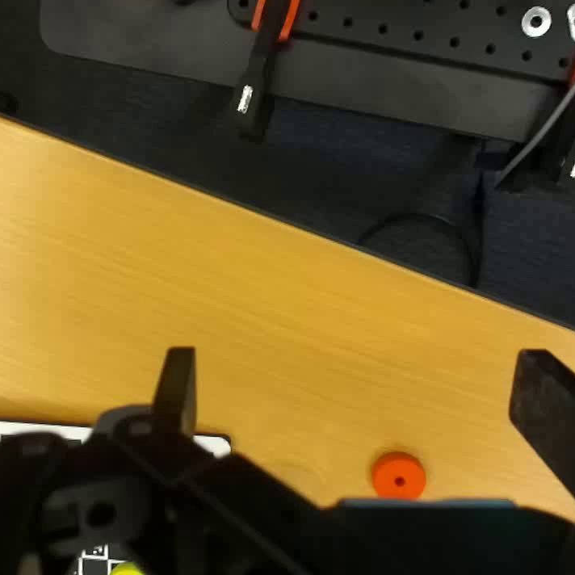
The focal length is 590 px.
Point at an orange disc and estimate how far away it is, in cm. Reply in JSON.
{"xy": [399, 475], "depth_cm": 41.7}
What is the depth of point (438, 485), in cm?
42.5
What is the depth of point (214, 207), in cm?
39.9
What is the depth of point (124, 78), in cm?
130.6
